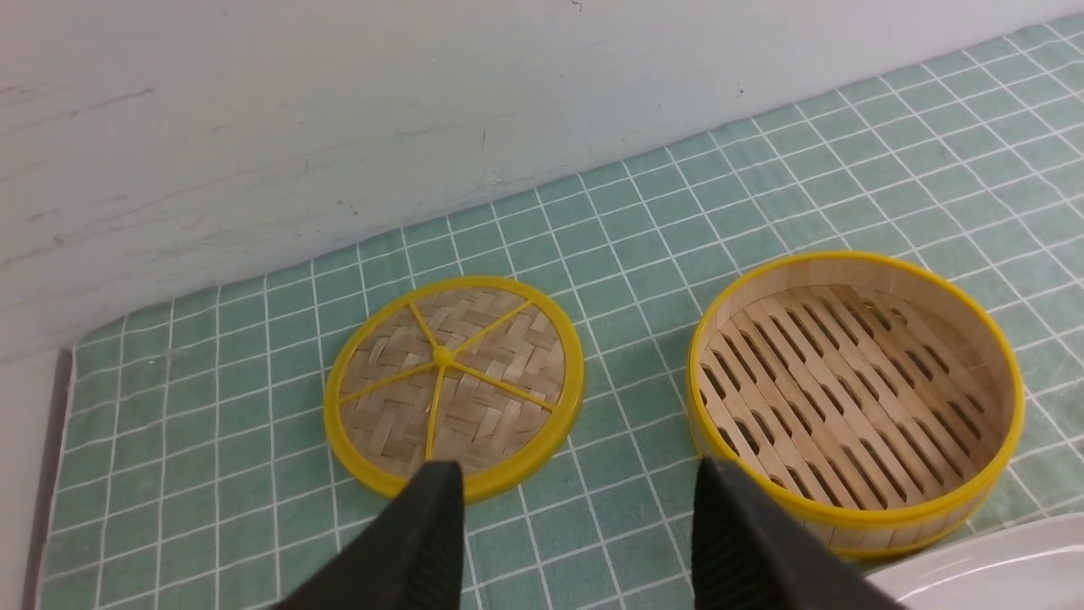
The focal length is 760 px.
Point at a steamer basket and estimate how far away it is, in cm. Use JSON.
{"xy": [855, 508], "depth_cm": 52.5}
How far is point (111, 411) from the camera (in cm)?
73.5
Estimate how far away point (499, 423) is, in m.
0.624
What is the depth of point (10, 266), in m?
0.716
